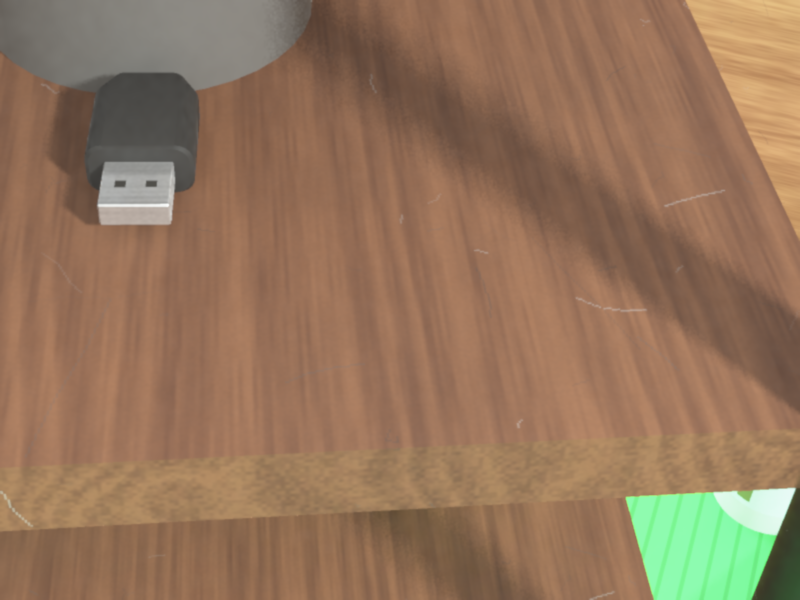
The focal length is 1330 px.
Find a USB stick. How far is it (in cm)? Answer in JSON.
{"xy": [142, 146], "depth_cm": 23.1}
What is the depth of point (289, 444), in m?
0.198
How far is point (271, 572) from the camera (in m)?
0.336
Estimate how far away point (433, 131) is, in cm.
25.5
